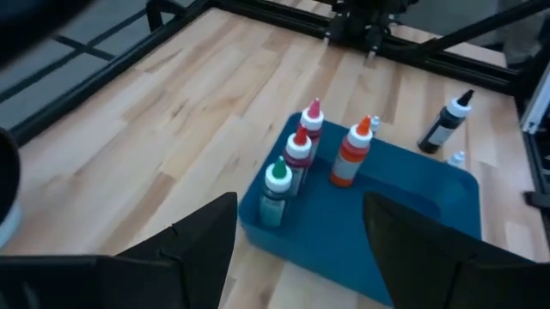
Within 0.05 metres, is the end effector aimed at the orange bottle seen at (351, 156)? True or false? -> False
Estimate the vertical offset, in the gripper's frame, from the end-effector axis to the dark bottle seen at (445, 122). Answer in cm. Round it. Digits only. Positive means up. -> -4
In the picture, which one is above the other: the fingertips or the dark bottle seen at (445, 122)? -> The dark bottle seen at (445, 122)
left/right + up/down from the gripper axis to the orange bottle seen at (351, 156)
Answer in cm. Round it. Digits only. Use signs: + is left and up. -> (-8, -6)
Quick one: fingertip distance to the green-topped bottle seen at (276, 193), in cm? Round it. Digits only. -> 18
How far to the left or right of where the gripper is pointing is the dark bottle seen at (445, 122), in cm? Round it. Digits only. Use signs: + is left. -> -24
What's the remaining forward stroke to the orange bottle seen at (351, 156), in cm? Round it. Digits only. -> 23
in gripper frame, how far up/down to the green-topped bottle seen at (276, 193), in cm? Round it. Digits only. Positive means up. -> -8
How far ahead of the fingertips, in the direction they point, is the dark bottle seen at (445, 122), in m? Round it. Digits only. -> 0.31
